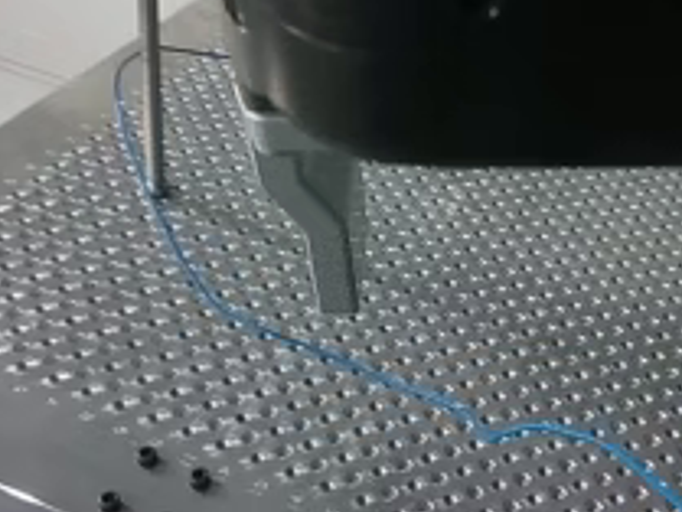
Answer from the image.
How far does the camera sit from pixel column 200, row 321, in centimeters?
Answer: 59.7 centimeters
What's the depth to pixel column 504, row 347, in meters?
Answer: 0.597 meters
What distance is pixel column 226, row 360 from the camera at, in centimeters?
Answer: 57.4 centimeters
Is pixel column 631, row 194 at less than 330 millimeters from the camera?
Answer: Nope
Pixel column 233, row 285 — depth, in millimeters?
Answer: 623 millimeters
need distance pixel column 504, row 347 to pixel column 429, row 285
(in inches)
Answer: 2.7 inches
